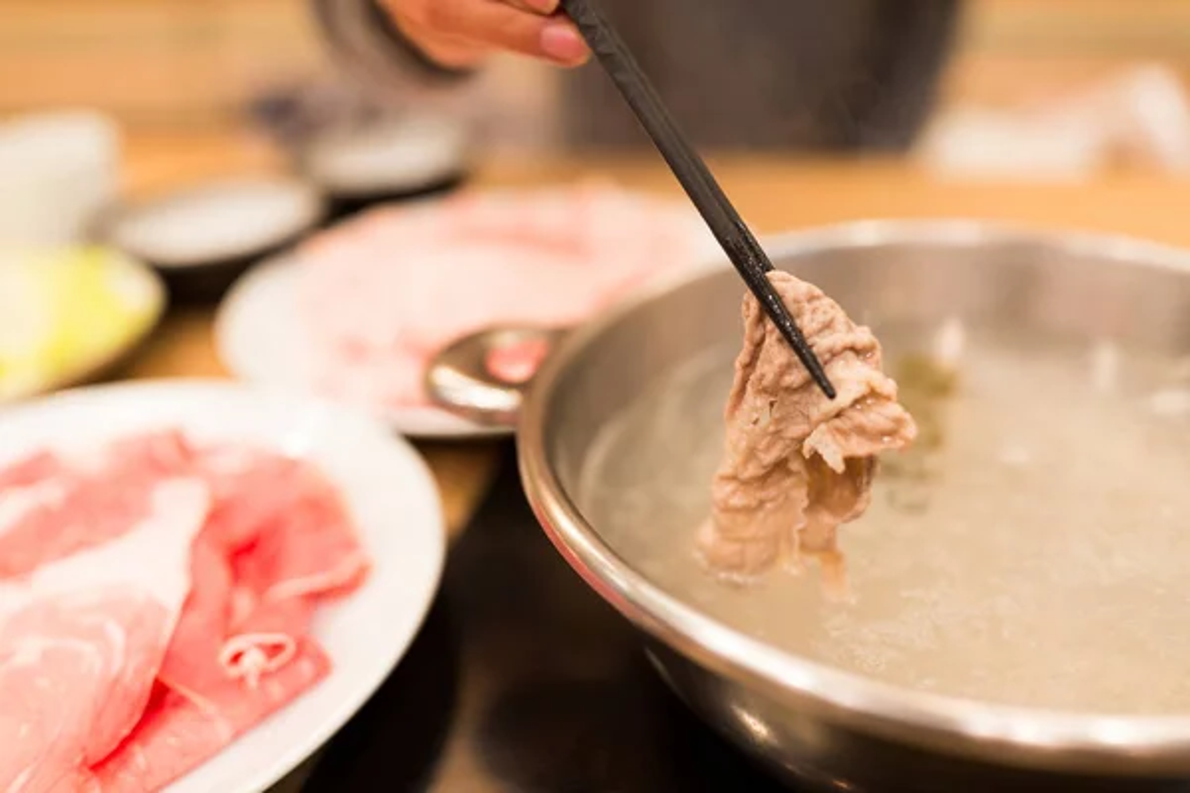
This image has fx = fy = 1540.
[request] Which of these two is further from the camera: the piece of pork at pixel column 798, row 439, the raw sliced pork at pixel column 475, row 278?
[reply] It's the raw sliced pork.
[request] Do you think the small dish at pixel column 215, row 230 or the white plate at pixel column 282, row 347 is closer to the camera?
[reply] Pretty sure it's the white plate.
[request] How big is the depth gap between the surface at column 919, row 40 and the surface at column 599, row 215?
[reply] Something like 13.5cm.
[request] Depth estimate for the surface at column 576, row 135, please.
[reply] Close to 99.6cm.
